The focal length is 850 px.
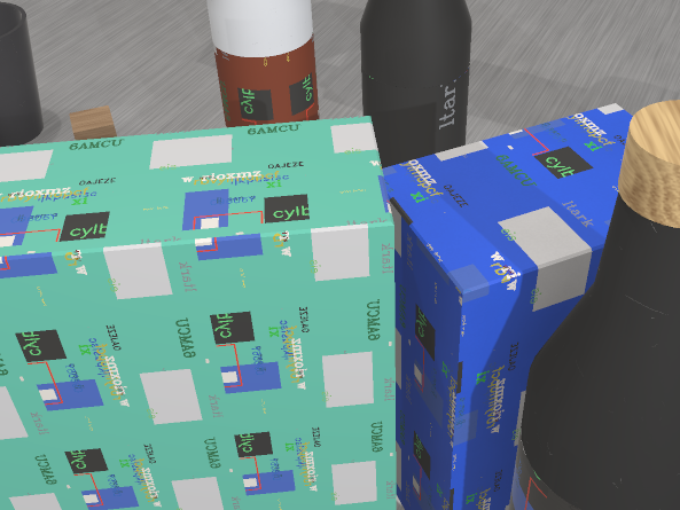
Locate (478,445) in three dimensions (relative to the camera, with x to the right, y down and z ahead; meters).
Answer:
(0.050, 0.068, 0.306)

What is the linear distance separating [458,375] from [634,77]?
47.9 cm

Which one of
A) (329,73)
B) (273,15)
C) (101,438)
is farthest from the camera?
(329,73)

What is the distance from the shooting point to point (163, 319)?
243 millimetres

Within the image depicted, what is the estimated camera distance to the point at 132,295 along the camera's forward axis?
236 millimetres

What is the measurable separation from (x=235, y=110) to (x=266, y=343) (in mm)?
288

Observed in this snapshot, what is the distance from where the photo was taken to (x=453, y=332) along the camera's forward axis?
268 mm

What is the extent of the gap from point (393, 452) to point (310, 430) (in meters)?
0.032

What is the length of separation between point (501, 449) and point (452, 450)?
23 millimetres

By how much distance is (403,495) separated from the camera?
383 mm

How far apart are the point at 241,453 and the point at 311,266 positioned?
8.5 cm

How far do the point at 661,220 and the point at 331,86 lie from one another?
1.668ft

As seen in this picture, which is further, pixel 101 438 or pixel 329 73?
pixel 329 73

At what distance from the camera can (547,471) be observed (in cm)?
25.9

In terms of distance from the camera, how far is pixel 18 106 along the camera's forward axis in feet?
2.029

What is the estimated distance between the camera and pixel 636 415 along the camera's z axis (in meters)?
0.230

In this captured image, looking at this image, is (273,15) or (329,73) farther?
(329,73)

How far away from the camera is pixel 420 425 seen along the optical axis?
329 mm

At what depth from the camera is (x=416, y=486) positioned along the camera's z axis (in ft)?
1.175

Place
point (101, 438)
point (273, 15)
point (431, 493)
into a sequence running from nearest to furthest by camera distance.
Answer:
point (101, 438) < point (431, 493) < point (273, 15)

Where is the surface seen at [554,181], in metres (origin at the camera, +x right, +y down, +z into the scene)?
(0.073, -0.025, 0.291)

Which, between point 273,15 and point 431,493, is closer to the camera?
point 431,493

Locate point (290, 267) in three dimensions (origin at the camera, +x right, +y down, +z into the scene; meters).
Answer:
(-0.014, 0.003, 0.234)
